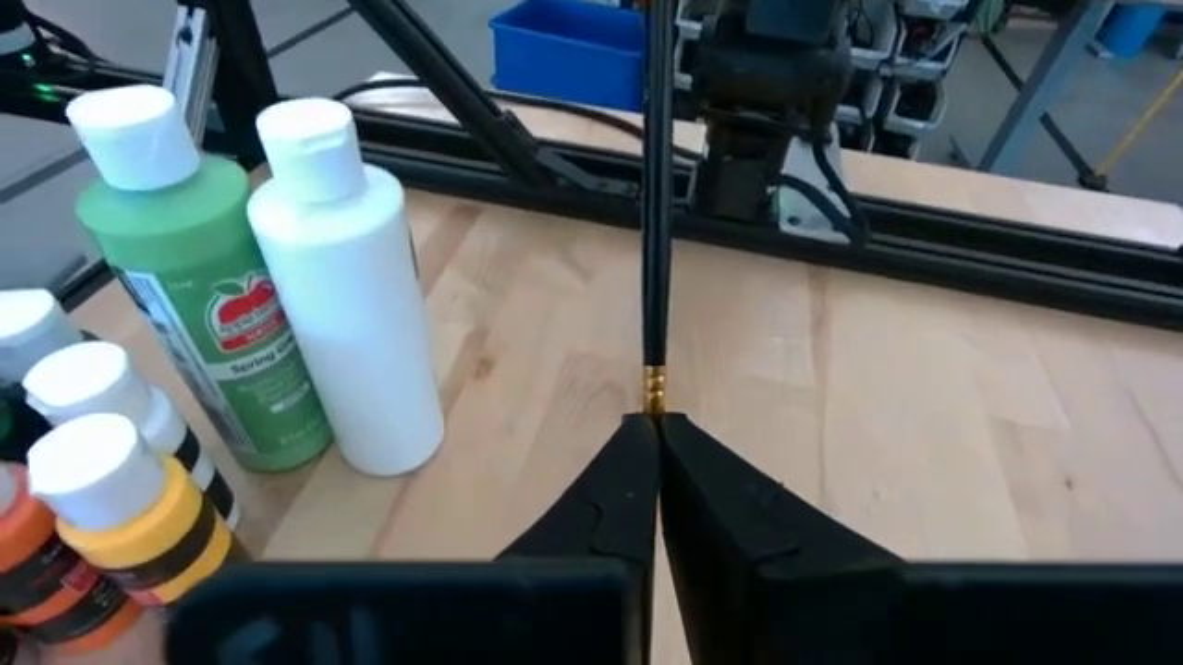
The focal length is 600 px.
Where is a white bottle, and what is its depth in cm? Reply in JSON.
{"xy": [326, 211], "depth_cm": 18.7}
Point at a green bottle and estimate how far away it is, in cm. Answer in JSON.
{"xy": [161, 205], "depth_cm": 18.4}
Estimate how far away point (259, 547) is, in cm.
25.0
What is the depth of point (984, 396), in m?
0.34
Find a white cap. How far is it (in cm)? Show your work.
Location: (124, 119)
Edges: (111, 88), (161, 187)
Apparent span = √((161 − 111)² + (187 − 88)²) = 111 px
Actual span ≈ 3.2 cm
Depth = focal length × actual span / apparent span = 600 × 3.2 / 111 = 17.3 cm
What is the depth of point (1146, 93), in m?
2.72
